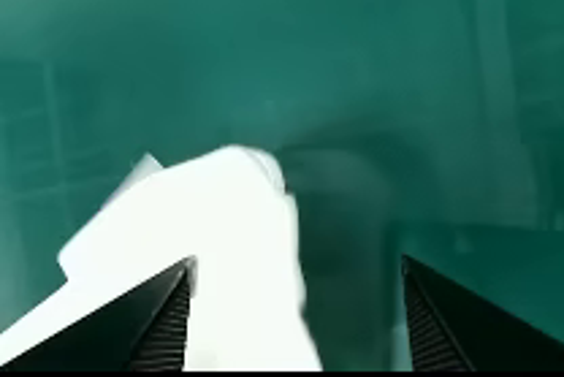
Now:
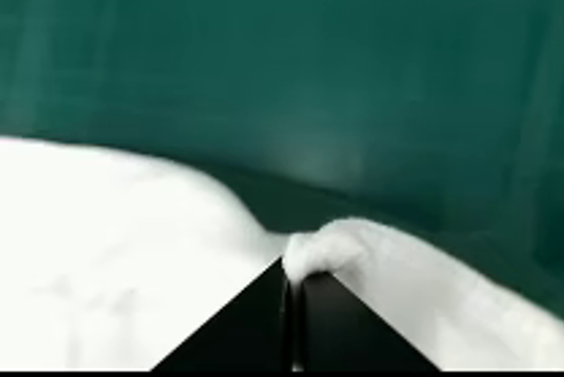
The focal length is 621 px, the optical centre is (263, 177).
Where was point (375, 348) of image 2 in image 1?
on the gripper
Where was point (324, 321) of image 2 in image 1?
on the gripper
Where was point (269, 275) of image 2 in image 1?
on the gripper
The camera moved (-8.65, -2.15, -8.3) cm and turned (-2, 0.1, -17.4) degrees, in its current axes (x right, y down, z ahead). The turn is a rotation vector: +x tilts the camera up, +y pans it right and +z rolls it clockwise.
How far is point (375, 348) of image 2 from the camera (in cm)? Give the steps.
Match in image 1: it moves with the camera, so can't triangulate
Depth ≈ 11.1 cm
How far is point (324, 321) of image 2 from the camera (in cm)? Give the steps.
Match in image 1: it moves with the camera, so can't triangulate
Depth ≈ 12.4 cm
